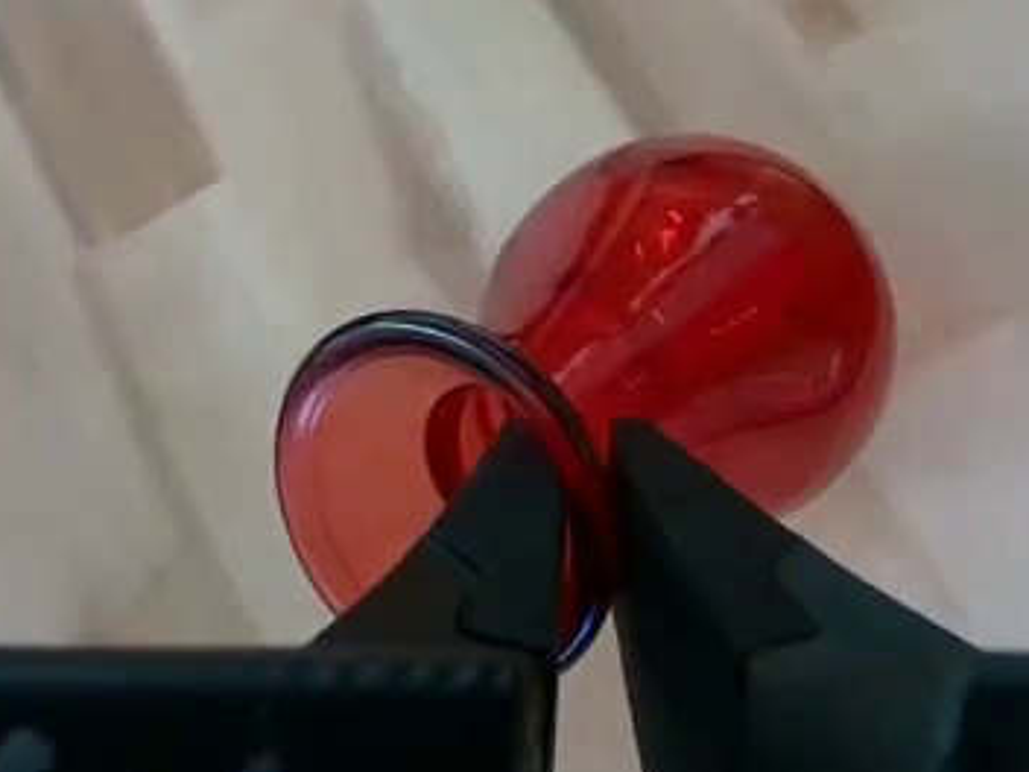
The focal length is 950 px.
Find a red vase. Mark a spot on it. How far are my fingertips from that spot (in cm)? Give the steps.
Where the fingertips would meet: at (593, 464), depth: about 11.0 cm
Red vase: at (685, 308), depth: about 12.6 cm
Forward = object depth - fingertip depth = 12.6 - 11.0 = 1.6 cm
Right of the fingertips: about 1.4 cm
Down from the fingertips: about -1.8 cm
Distance = sqrt(forward^2 + right^2 + down^2) = sqrt(1.6^2 + 1.4^2 + (-1.8)^2) = 2.8 cm
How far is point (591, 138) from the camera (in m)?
0.221
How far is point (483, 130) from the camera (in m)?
0.226
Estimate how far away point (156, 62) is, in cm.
24.7
